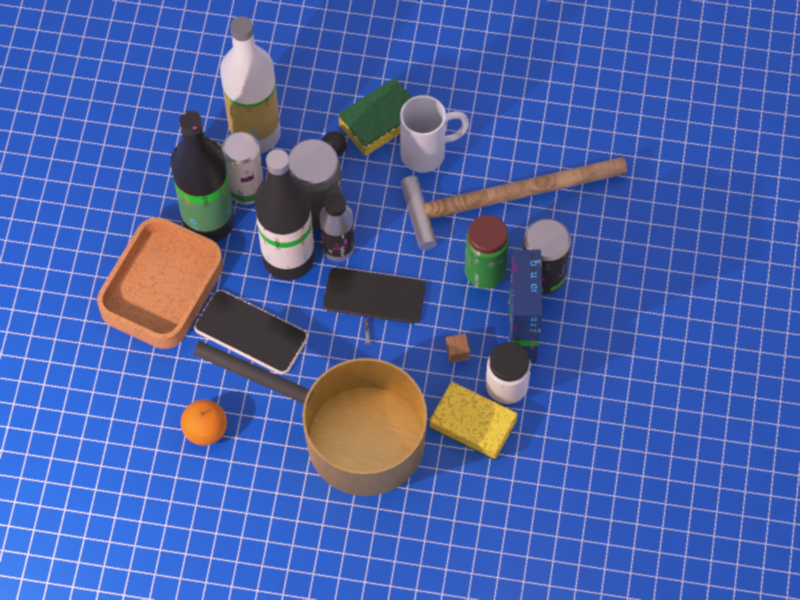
Give me the depth of the hammer at pixel (x=496, y=195). Answer in centimeters. Tell me briefly. Somewhere near 330 cm.
For this image, determine the depth of the block at pixel (x=457, y=348). Answer in centimeters. Tell me briefly. Close to 319 cm.
quick q: the bottle at pixel (x=250, y=87) under 200 cm from the cam? True or false? false
How far is it from the hammer at pixel (x=496, y=195) over to the bottle at pixel (x=250, y=87)? Answer in centimeters. Tell me briefly. Around 40 cm, point to point.
